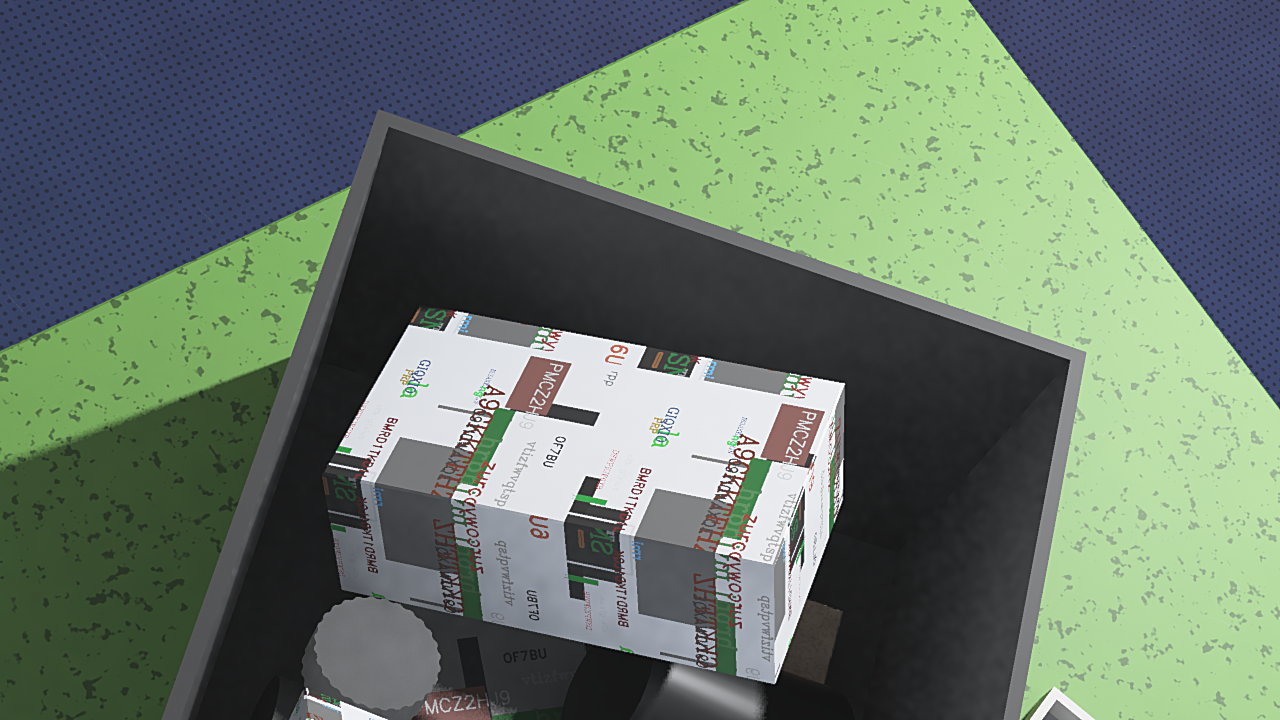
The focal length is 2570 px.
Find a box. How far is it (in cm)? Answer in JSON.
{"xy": [590, 490], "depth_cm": 95.9}
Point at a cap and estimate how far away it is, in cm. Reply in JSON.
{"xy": [373, 658], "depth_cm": 99.2}
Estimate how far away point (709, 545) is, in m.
0.94
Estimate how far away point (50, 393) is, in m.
1.16
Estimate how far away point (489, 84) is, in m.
2.27
